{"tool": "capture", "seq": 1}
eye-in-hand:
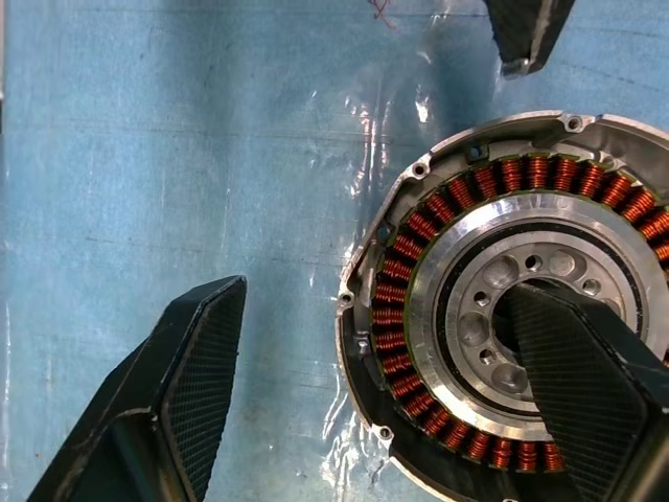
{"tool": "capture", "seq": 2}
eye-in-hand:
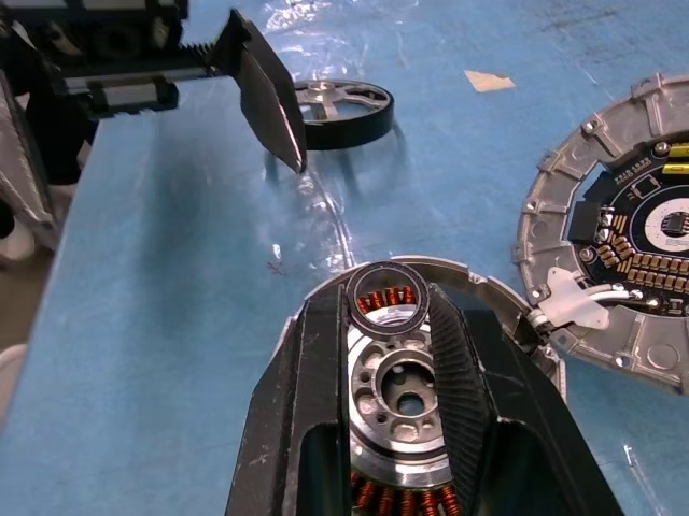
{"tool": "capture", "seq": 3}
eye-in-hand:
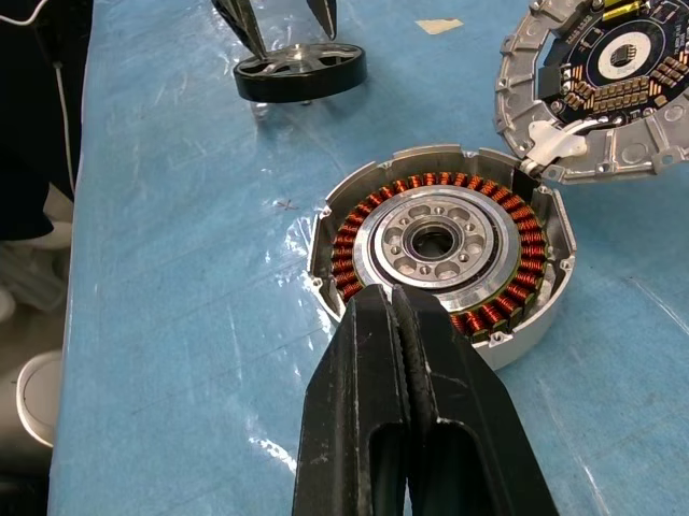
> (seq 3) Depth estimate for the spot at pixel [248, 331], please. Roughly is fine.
19 centimetres
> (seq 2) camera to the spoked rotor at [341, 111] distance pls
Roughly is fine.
24 centimetres
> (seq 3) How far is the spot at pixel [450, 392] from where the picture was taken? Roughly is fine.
6 centimetres
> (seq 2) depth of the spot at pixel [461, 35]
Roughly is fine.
32 centimetres
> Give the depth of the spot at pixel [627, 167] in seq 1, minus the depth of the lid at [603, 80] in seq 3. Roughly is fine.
-5 centimetres
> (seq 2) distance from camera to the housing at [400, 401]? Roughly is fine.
14 centimetres
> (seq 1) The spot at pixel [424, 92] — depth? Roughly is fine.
13 centimetres
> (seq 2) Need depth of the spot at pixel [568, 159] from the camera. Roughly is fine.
14 centimetres
